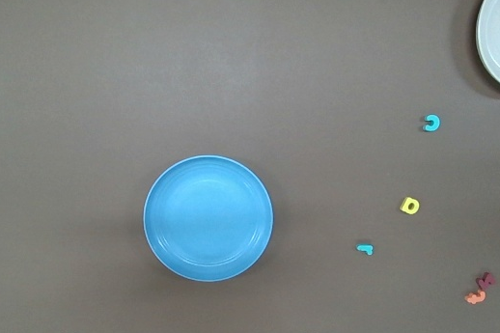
[INFO] the blue plate at (208,217) span across: 19.7 cm.
[INFO] sensor-to-blue plate at (208,217) distance: 59.0 cm.
